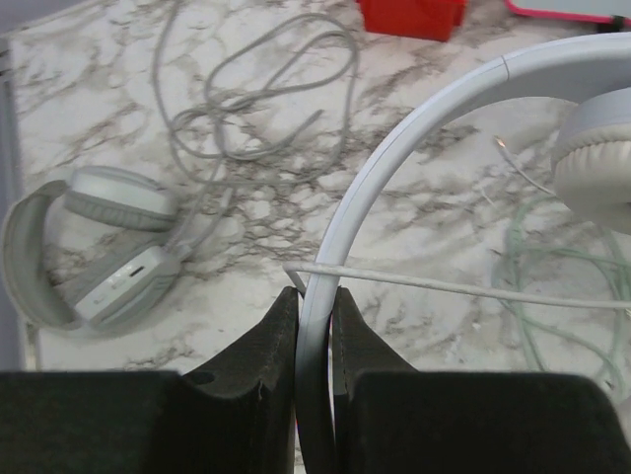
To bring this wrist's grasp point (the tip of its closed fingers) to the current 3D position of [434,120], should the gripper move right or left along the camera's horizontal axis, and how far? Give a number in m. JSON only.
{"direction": "right", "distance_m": 0.033}

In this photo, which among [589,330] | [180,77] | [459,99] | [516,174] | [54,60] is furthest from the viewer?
[54,60]

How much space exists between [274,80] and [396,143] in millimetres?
435

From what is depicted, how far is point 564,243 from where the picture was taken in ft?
1.376

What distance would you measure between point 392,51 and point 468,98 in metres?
0.417

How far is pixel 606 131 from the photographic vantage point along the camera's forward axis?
11.6cm

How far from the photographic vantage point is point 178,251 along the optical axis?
455mm

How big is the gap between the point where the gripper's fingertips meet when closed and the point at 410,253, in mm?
315

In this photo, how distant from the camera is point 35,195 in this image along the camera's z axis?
1.579 ft

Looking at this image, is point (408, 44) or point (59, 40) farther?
point (59, 40)

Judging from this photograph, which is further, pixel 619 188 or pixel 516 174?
pixel 516 174

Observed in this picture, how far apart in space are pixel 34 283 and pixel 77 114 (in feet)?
0.730

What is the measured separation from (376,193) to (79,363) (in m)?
0.497

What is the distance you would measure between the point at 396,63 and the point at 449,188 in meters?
0.161

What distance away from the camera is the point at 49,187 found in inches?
18.96

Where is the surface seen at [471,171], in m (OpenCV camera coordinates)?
(0.169, -0.071, 0.451)

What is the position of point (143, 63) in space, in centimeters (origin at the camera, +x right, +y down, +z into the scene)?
(-21.9, -22.1, 55.8)

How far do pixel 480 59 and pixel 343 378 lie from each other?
0.494 m

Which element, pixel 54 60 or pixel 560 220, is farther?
pixel 54 60

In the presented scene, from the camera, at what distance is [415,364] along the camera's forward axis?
42.5cm

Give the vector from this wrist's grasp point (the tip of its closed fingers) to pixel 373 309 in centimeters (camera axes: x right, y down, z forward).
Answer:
(6.0, 5.5, 29.4)

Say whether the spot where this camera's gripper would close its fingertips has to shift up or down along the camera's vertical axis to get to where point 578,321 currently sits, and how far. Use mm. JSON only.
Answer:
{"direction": "down", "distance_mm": 63}

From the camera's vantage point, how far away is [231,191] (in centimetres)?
49.3

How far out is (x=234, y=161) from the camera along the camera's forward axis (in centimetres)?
50.6

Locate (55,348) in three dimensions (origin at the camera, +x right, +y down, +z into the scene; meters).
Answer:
(-0.299, 0.128, 0.504)

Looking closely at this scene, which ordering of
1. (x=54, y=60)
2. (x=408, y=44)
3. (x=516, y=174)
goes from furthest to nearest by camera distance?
1. (x=54, y=60)
2. (x=408, y=44)
3. (x=516, y=174)

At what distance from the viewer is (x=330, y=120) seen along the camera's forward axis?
1.618 feet
